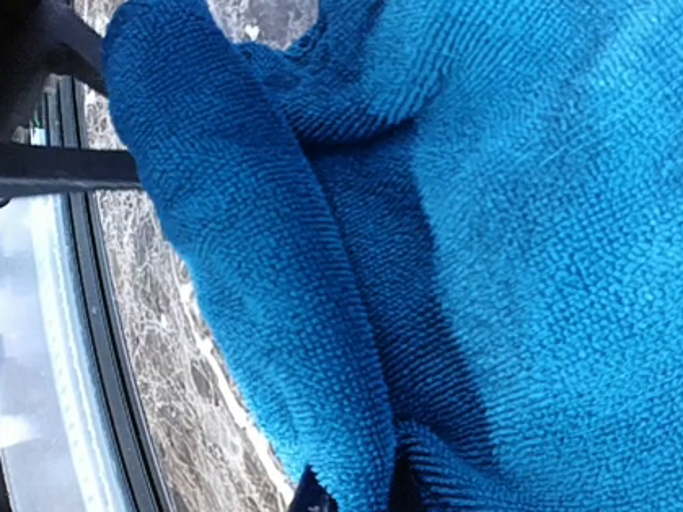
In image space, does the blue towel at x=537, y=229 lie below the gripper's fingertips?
No.

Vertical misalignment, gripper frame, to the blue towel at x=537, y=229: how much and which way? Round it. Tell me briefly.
Around 5 cm up, I think.

